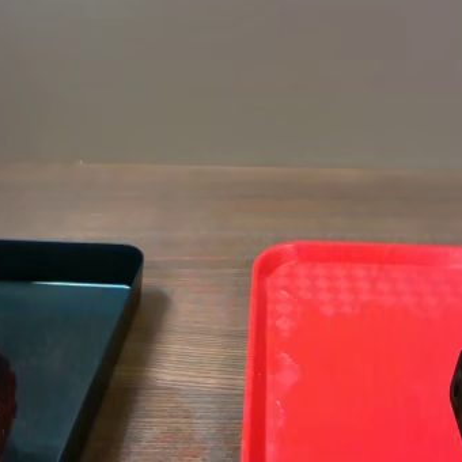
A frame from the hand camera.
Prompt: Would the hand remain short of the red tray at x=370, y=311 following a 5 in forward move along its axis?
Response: Yes.

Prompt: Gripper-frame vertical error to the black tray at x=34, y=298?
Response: 15.7 cm down.

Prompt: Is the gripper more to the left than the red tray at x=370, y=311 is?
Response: Yes.

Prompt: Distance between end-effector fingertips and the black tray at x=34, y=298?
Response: 33.5 cm.

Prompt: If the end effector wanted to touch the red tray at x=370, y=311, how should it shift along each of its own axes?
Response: 11.2 cm right / 15.4 cm down / 21.9 cm forward.

